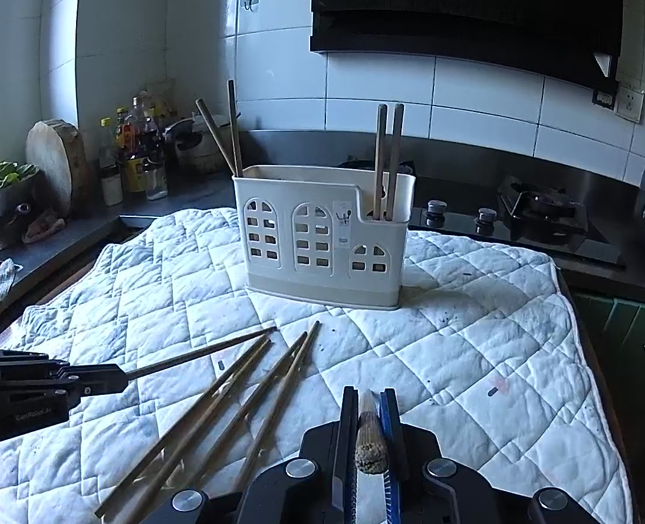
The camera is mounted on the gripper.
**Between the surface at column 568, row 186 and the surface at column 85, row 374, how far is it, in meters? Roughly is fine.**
About 1.19 m

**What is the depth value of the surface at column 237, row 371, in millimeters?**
About 322 mm

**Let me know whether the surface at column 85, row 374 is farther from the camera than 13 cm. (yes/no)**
Yes

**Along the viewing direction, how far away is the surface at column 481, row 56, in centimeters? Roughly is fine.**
About 82 cm

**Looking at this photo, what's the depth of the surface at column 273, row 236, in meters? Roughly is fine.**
About 0.40 m

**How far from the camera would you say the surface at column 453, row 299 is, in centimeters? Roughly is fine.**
About 42 cm

